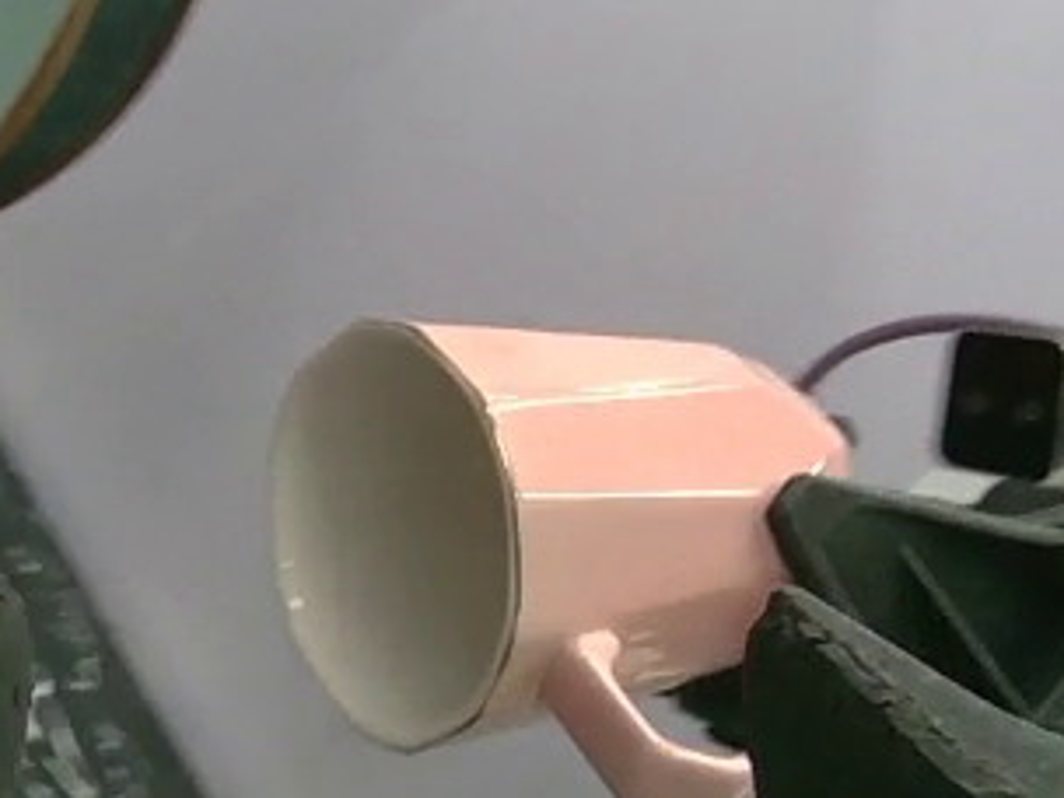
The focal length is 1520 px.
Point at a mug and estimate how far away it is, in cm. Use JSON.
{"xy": [523, 474], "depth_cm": 26.6}
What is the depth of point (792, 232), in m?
0.858
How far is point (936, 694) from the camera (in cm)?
11.2
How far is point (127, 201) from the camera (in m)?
0.998
